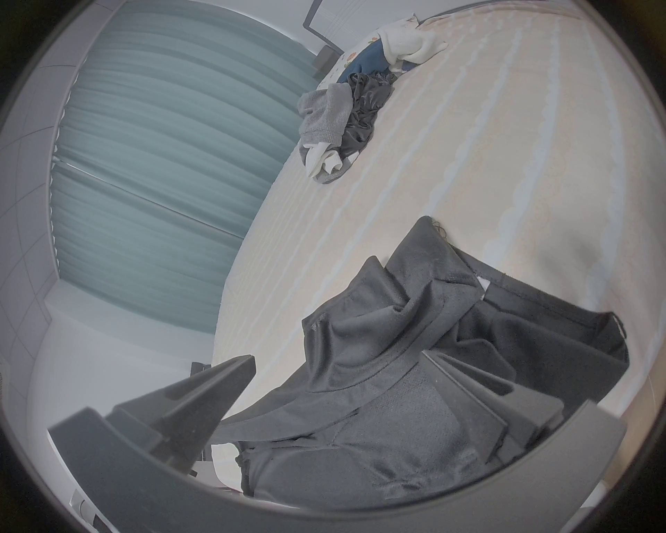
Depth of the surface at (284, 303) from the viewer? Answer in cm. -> 34.6 centimetres
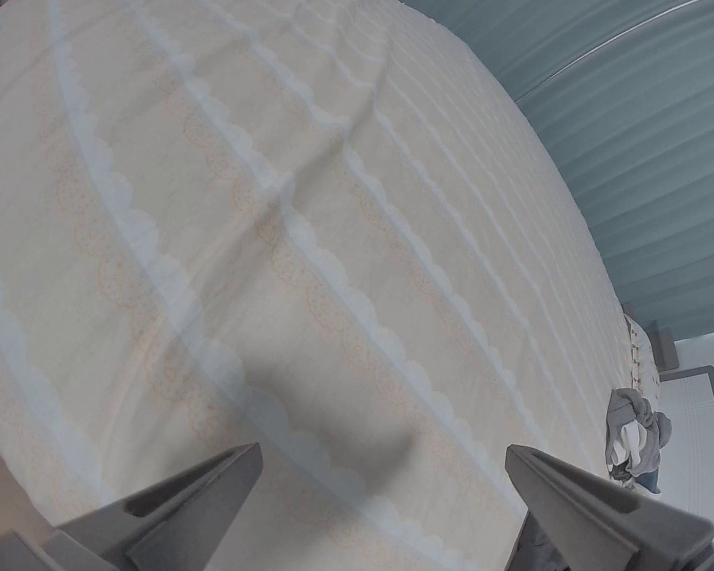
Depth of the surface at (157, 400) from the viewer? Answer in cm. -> 8.7 centimetres
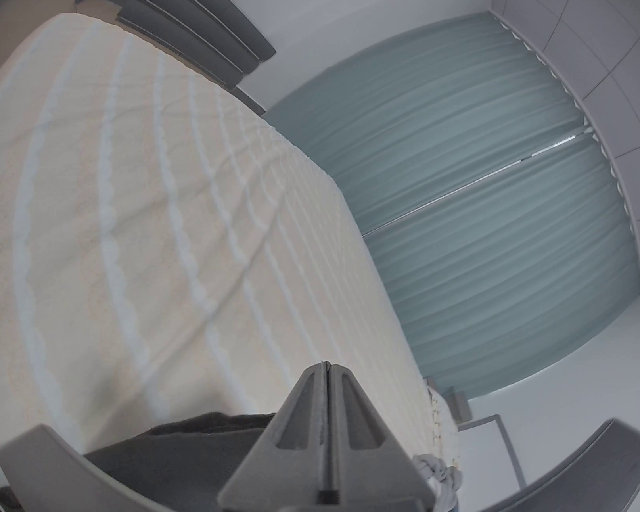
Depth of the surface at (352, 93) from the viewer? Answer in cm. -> 152.8 centimetres
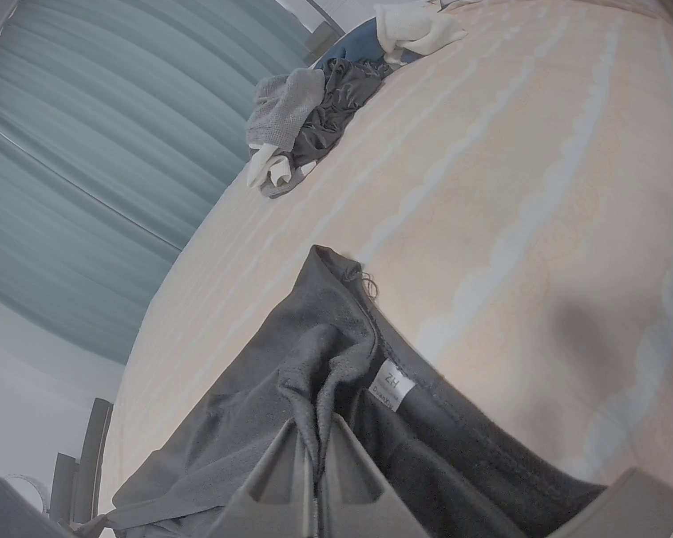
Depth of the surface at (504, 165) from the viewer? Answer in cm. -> 12.2 centimetres
